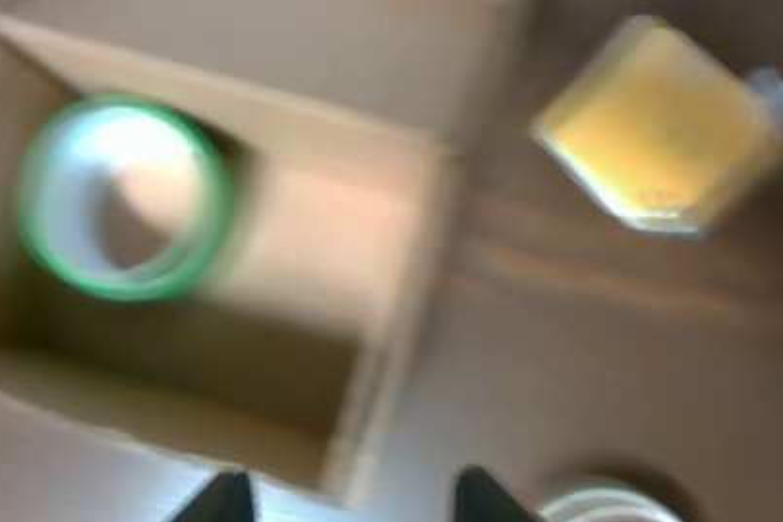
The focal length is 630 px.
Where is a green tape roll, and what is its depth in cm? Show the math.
Location: (111, 132)
Edge pixels: (29, 151), (221, 247)
Span in pixels = √((221 − 29)² + (247 − 151)²) = 215 px
Real span ≈ 9.4 cm
Distance from the camera = focal length × real span / span in pixels = 630 × 9.4 / 215 = 27.5 cm
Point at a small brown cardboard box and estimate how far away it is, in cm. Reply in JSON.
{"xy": [329, 57], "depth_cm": 25.4}
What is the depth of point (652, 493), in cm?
30.6
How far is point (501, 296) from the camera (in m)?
0.32
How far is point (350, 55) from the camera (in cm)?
25.7
